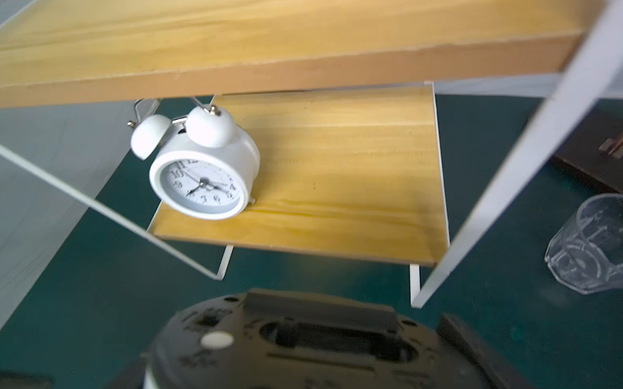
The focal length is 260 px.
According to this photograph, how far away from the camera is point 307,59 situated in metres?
0.09

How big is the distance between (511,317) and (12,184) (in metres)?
0.81

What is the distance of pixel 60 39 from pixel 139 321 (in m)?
0.40

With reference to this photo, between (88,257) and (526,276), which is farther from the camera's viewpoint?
(88,257)

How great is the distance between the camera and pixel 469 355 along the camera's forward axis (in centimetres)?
7.9

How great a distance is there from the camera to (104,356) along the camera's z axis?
0.39 metres

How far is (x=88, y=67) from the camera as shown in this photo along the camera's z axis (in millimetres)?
110

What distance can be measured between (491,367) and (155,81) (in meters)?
0.14

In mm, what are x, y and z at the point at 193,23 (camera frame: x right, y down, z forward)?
(-51, -69, 111)

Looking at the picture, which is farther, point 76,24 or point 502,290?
point 502,290

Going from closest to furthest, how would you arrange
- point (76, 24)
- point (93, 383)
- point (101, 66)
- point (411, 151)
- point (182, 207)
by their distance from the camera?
point (101, 66)
point (76, 24)
point (182, 207)
point (411, 151)
point (93, 383)

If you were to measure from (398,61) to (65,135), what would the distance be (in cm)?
70.1

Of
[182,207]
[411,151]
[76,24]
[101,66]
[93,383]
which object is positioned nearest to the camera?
[101,66]

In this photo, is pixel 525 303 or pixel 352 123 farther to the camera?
pixel 525 303

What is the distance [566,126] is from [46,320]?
65.9cm

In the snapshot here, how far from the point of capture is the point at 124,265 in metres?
0.46

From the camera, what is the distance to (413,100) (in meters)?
0.30

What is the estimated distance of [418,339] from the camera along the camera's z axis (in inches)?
3.09

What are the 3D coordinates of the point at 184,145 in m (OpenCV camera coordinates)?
(-0.096, -0.035, 0.198)

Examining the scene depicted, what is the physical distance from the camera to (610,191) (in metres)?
0.36

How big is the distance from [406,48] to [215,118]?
15.4 cm

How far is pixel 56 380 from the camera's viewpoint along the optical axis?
383 mm

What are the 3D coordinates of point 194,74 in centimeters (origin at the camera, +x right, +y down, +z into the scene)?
(-4.4, -4.2, 9.7)
